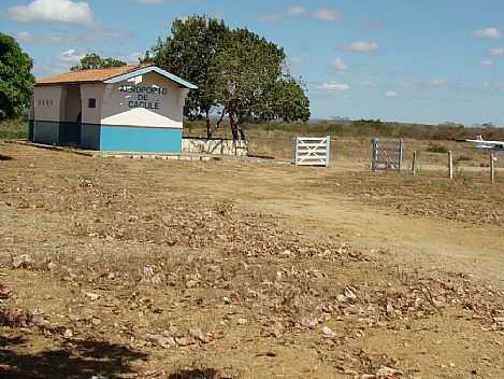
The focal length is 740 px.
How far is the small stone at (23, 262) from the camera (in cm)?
844.5
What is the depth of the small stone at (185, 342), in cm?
615.6
